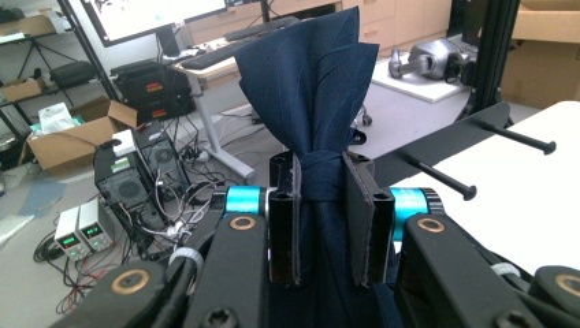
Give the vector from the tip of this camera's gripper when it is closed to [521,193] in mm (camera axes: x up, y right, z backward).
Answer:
(-31, 292, -270)

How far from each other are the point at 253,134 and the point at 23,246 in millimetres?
1426

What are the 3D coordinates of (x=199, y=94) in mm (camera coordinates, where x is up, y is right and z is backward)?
(371, -489, -1592)

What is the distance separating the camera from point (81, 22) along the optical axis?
7.323 feet

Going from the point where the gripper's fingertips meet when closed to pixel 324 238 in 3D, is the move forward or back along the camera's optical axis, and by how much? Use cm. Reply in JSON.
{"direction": "back", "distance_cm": 2.9}

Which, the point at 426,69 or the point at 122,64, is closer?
the point at 426,69

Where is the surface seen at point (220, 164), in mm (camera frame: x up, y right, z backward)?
(-4, -432, -1853)

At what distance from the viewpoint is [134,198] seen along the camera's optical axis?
4.221 ft

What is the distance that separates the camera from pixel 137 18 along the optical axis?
1.25 meters

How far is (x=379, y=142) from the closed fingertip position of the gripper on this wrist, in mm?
1720

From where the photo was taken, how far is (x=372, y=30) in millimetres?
2767

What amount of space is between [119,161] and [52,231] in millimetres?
701

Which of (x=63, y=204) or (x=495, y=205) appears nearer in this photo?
(x=495, y=205)

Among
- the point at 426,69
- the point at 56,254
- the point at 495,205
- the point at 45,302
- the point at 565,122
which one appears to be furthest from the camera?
the point at 426,69

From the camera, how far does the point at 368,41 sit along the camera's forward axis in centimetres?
279.5

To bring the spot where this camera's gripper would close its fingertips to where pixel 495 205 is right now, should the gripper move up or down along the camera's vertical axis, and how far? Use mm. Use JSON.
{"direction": "down", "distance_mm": 45}

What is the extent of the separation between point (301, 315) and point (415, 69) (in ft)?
8.27

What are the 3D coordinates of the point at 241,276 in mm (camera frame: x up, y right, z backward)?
(-20, -8, -52)

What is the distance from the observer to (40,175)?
7.019 feet

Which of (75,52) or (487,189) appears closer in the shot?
(487,189)

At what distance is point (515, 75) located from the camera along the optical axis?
1776mm

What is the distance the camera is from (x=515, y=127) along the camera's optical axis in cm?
53.6

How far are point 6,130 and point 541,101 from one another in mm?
3659

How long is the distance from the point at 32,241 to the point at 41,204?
365mm

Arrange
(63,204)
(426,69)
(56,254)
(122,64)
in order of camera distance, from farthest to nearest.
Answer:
(122,64)
(426,69)
(63,204)
(56,254)

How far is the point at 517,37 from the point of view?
5.399 ft

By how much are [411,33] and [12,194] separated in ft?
11.79
